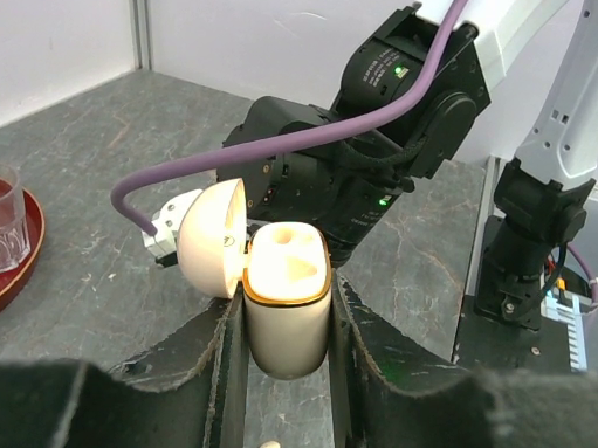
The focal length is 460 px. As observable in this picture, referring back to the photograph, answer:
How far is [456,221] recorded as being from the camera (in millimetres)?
638

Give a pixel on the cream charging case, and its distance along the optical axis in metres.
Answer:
(287, 311), 0.110 metres

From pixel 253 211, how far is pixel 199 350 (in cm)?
16.4

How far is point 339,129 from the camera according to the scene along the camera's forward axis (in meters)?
0.194

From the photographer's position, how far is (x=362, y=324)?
0.100m

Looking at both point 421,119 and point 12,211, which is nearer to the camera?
point 421,119

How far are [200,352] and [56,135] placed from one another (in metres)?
0.719

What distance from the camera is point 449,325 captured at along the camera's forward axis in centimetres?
48.4

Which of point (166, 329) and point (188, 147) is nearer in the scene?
point (166, 329)

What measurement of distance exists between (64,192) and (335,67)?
19.73 inches

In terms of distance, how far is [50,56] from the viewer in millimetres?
766

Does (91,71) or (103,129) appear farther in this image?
(91,71)

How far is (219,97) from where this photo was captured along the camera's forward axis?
0.871m

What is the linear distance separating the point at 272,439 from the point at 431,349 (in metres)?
0.185

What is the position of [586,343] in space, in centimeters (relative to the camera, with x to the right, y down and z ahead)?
(30.7, 12.7, 48.5)

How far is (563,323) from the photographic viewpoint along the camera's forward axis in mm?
499

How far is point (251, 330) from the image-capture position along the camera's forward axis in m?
0.116

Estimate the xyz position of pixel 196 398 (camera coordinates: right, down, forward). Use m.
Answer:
(-0.014, 0.023, 0.061)
